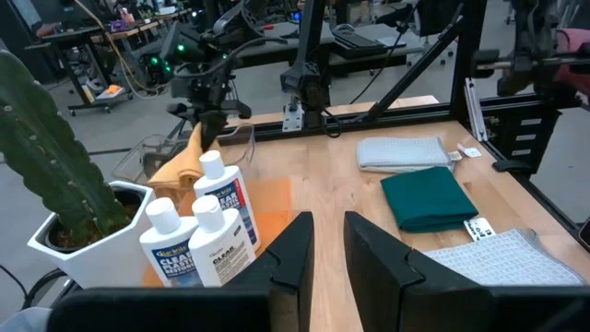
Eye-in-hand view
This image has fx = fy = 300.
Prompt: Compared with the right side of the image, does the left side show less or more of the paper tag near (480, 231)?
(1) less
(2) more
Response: (1) less

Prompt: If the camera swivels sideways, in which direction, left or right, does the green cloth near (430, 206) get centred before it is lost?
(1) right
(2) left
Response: (1) right

